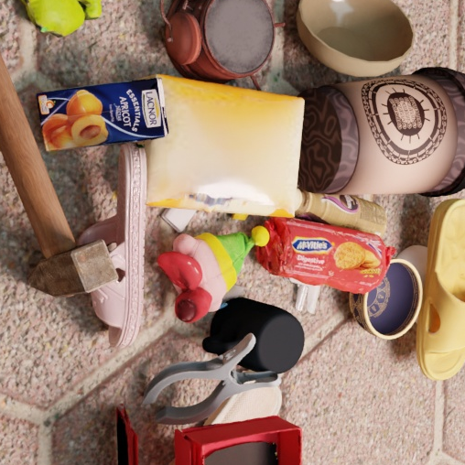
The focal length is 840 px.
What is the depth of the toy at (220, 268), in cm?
100.5
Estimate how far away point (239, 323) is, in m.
0.992
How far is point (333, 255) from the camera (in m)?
1.031
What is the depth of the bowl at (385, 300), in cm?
117.9
